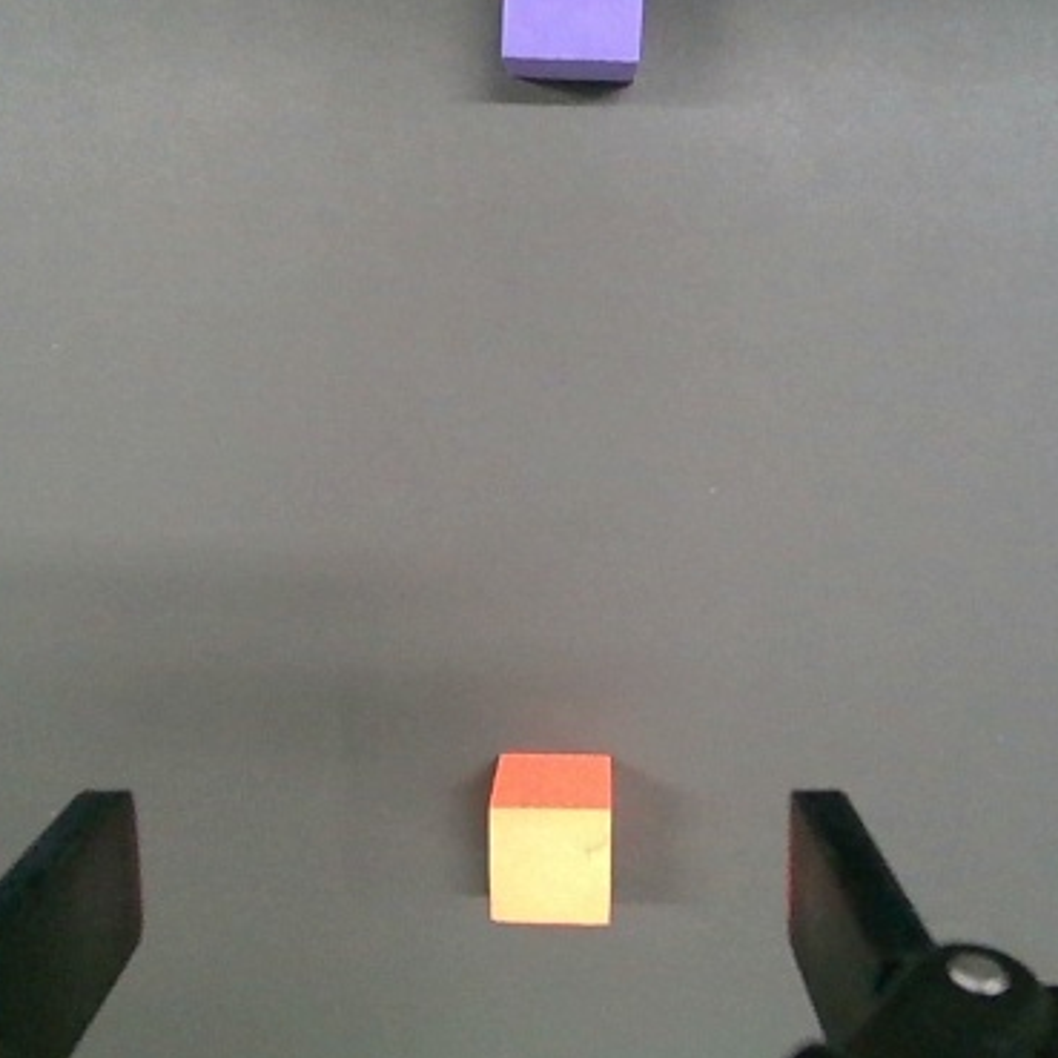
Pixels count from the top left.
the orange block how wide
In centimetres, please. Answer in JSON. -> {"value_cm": 5.8}
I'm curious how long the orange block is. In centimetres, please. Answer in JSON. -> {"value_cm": 8.2}
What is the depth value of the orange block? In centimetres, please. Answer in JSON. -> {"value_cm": 55.4}
